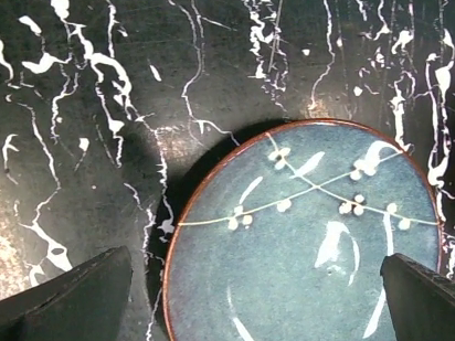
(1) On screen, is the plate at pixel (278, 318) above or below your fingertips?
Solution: Below
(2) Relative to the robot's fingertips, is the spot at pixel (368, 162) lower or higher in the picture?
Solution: Higher
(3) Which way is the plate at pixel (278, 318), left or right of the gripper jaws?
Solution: Right
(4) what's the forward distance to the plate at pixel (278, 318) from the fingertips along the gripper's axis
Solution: 5.5 cm
